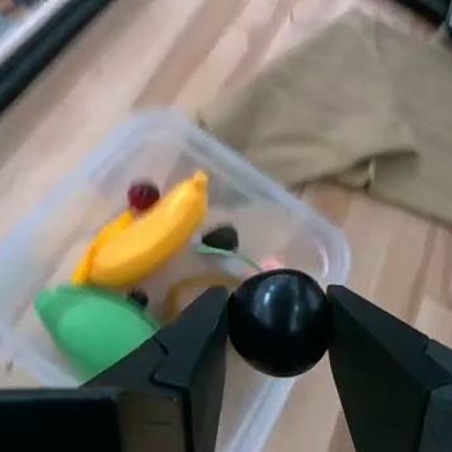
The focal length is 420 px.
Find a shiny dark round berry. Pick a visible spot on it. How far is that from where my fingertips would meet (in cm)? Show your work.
Where the fingertips would meet: pixel (284, 307), depth: about 11.0 cm
Shiny dark round berry: pixel (278, 322), depth: about 9.4 cm
Ahead = object depth - fingertip depth = 9.4 - 11.0 = -1.6 cm
Right of the fingertips: about -0.3 cm
Down from the fingertips: about 0.1 cm
Straight-line distance = sqrt(ahead^2 + right^2 + down^2) = sqrt((-1.6)^2 + (-0.3)^2 + 0.1^2) = 1.6 cm
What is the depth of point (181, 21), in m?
0.394
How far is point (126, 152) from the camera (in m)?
0.324
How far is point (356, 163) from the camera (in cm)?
37.6
